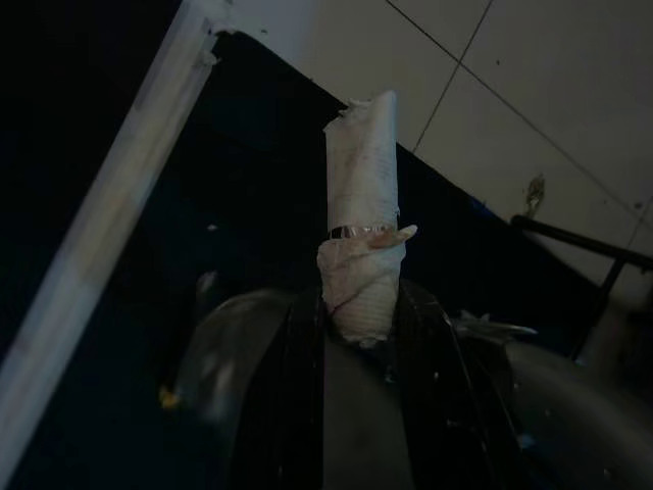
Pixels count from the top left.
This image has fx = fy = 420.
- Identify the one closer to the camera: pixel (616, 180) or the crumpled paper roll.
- The crumpled paper roll.
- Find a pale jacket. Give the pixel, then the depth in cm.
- Pale jacket not visible.
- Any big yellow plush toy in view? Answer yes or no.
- No.
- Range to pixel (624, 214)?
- 94.3 cm.
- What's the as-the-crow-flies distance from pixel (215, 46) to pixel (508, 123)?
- 56.9 cm.
